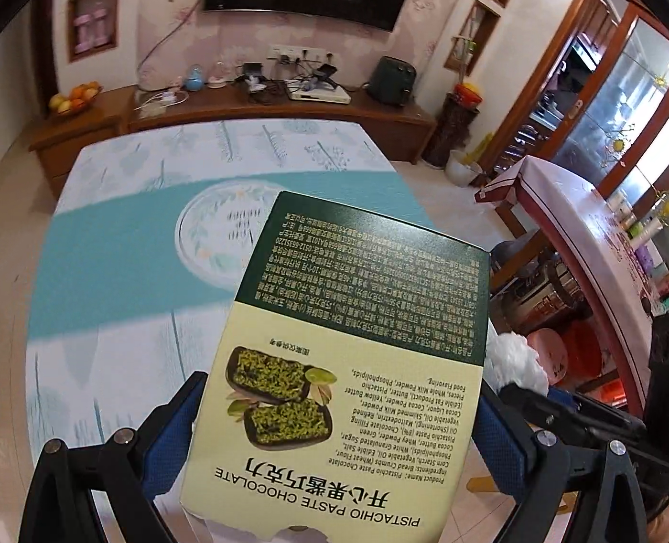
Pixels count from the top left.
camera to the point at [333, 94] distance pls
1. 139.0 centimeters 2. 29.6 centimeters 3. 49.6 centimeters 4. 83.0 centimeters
1

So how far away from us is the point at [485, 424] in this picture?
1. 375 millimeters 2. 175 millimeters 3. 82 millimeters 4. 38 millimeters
3

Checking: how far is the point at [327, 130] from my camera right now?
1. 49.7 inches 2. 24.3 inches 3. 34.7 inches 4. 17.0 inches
2

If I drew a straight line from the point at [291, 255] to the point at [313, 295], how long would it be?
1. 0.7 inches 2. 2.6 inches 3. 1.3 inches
1

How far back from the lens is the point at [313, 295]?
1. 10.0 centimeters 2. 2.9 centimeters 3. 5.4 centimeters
1

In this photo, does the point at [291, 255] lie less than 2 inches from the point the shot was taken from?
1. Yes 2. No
2

